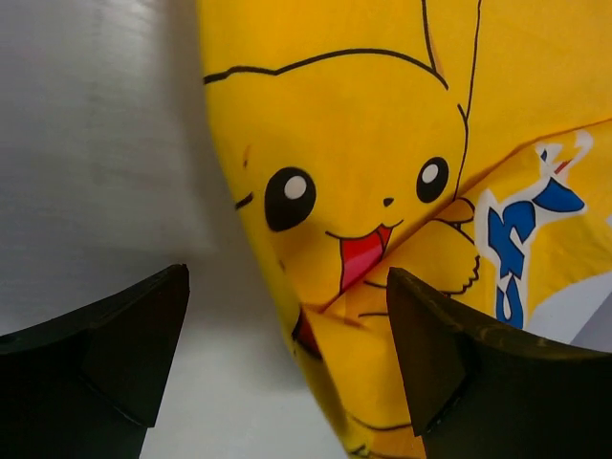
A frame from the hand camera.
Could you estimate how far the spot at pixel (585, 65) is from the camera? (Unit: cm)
About 20.8 cm.
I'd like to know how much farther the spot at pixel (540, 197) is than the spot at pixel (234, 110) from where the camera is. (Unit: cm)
About 9.6 cm.
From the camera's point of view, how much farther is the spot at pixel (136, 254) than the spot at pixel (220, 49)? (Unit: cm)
About 2.8 cm.
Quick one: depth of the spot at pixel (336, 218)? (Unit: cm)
About 15.9 cm.
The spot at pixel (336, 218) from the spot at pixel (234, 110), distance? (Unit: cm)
About 6.1 cm.
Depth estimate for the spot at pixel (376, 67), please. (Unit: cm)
About 14.0 cm.
